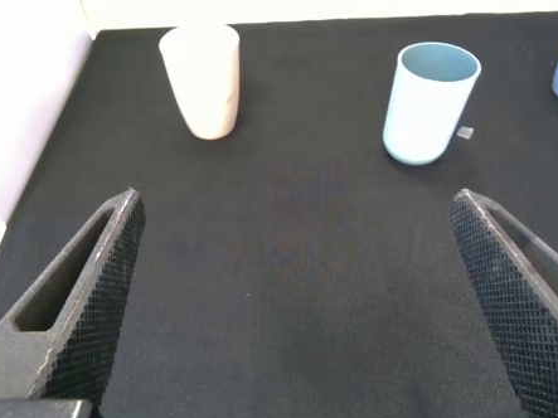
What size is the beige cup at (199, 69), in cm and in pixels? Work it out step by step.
Actual size ≈ 11.6 cm
Edge pixels: (199, 25), (199, 137)
Apparent size = 137 − 25 = 112 px
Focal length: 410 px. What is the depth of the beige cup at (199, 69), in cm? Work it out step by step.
Distance = focal length × actual size ÷ apparent size = 410 × 11.6 ÷ 112 = 42.5 cm
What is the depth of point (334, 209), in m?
0.390
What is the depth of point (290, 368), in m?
0.295
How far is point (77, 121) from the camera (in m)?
0.507
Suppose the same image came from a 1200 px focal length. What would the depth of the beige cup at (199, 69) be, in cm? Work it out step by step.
Distance = focal length × actual size ÷ apparent size = 1200 × 11.6 ÷ 112 = 124.3 cm
